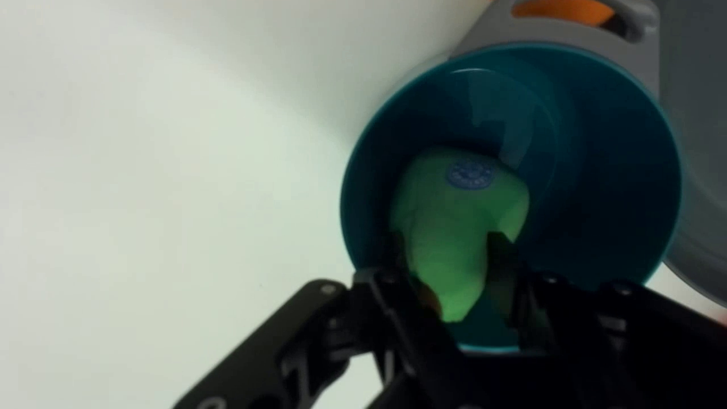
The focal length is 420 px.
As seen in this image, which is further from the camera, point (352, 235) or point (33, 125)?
point (33, 125)

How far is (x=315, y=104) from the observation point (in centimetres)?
22.0

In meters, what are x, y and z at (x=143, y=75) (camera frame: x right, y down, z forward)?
(-0.116, -0.069, 0.219)

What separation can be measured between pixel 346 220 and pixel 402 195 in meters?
0.038

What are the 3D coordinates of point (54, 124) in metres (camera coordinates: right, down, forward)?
(-0.172, -0.046, 0.232)

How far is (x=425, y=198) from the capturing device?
171mm

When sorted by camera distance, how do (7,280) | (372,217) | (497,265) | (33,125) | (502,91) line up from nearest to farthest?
(497,265) → (372,217) → (502,91) → (33,125) → (7,280)

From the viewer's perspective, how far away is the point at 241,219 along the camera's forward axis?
0.248m

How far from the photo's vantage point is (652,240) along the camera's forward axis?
0.153 m

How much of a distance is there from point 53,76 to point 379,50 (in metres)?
0.174

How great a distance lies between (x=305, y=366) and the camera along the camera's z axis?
105 millimetres

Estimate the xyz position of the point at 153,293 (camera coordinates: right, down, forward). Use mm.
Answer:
(-138, 57, 271)

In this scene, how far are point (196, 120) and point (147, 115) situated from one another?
1.04 inches

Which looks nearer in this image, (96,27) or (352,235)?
(352,235)

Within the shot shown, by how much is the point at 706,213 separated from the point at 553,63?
13.2cm

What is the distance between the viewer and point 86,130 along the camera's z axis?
232 millimetres

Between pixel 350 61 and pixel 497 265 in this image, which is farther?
pixel 350 61

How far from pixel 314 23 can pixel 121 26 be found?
0.098 metres

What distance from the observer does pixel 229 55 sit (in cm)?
21.3

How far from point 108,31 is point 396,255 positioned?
0.620 ft

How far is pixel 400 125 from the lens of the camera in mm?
204

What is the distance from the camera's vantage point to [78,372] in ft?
0.985

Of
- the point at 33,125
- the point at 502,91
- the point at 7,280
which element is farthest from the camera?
the point at 7,280
